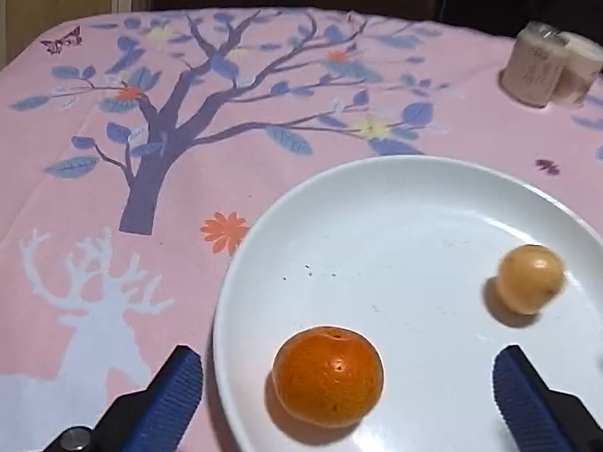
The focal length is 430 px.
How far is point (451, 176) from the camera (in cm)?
28.7
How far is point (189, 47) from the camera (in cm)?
42.8
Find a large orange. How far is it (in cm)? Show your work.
Pixel: (327, 371)
Opposite edges: (274, 363), (381, 389)
Size in pixels = √((381 − 274)² + (389 − 363)²) = 110 px
Real size ≈ 4.5 cm
Distance from the camera = focal length × real size / size in pixels = 430 × 4.5 / 110 = 17.6 cm
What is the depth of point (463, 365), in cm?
22.0
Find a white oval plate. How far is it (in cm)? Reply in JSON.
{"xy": [389, 251], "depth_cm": 26.4}
